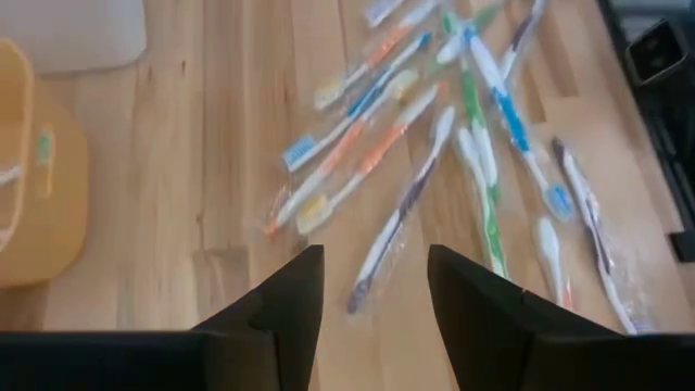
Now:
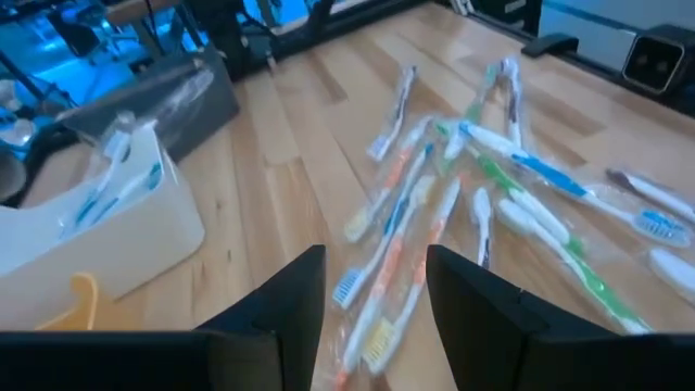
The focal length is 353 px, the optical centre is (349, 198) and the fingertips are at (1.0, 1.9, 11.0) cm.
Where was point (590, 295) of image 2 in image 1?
[483, 234]
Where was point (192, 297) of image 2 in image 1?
[135, 98]
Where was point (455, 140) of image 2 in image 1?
[453, 44]
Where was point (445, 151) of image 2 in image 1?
[440, 52]
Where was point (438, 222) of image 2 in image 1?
[401, 123]
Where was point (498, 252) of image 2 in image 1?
[438, 173]
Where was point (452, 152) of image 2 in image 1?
[445, 57]
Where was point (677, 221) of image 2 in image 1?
[572, 203]
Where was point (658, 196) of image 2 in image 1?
[574, 178]
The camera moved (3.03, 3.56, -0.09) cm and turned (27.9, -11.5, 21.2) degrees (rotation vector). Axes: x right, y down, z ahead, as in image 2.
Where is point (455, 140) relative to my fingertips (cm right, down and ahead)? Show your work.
Same point in image 1: (453, 44)
Lens distortion: small
Corrected for the turn = (453, 44) rotated by (-27.9, 11.5, -21.2) degrees = (488, 180)
Parallax in y = 180 - 140 = 40 px
Pixels from centre = 180 - 198 = -18 px
Depth = (focal length * move down - pixels from centre * move ahead) / parallax = (353 * 3.56 - (-18) * (-0.09)) / 40 = (1256.68 - 1.62) / 40 = 1255.06 / 40 = 31.4 cm
Right of the camera = (x - centre x) * depth / focal length = (455 - 349) * 31.4 / 353 = 9.4 cm
Down from the camera = (y - centre y) * depth / focal length = (140 - 198) * 31.4 / 353 = -5.2 cm
From the fingertips = (right, down, depth) - fingertips = (9.4, -5.2, 31.4) - (1.0, 1.9, 11.0) = (8.4, -7.1, 20.4) cm
Would closing now pinch that exact spot? no
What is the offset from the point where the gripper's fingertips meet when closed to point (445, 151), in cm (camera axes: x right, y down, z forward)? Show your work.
Same point in image 1: (440, 52)
Lens distortion: small
Corrected for the turn = (440, 52) rotated by (-27.9, 11.5, -21.2) degrees = (480, 191)
Parallax in y = 191 - 151 = 40 px
Pixels from centre = 191 - 198 = -7 px
Depth = (focal length * move down - pixels from centre * move ahead) / parallax = (353 * 3.56 - (-7) * (-0.09)) / 40 = (1256.68 - 0.63) / 40 = 1256.05 / 40 = 31.4 cm
Right of the camera = (x - centre x) * depth / focal length = (445 - 349) * 31.4 / 353 = 8.5 cm
Down from the camera = (y - centre y) * depth / focal length = (151 - 198) * 31.4 / 353 = -4.2 cm
From the fingertips = (right, down, depth) - fingertips = (8.5, -4.2, 31.4) - (1.0, 1.9, 11.0) = (7.5, -6.1, 20.4) cm
Would closing now pinch that exact spot? no
